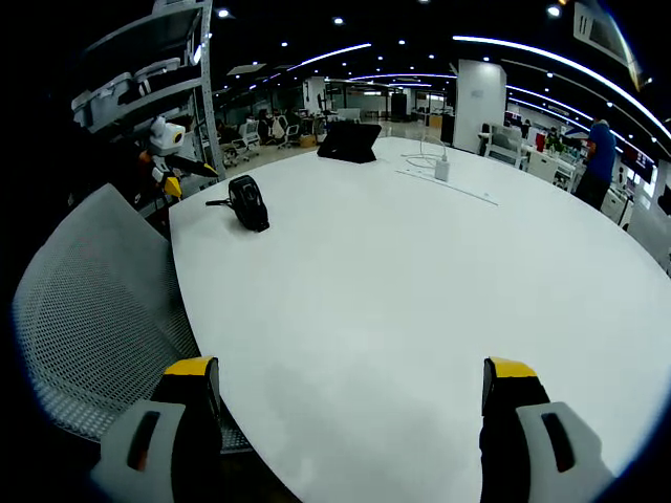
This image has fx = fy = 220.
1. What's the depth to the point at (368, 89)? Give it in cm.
About 501.4 cm.
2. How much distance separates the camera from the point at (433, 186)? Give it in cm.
Roughly 50.1 cm.
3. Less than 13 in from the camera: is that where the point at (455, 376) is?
Yes.
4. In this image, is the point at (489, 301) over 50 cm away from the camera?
No.
